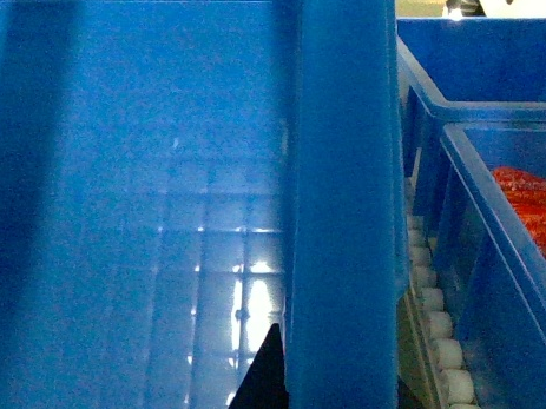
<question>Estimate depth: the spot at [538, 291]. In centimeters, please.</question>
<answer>27.6</answer>
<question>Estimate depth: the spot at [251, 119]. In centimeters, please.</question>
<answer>26.5</answer>
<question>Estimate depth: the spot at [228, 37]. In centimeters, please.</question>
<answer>28.0</answer>
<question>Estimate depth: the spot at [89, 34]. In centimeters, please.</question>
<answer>28.3</answer>
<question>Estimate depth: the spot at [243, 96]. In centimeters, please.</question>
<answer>27.0</answer>
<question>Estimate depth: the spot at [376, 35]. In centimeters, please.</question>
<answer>8.5</answer>
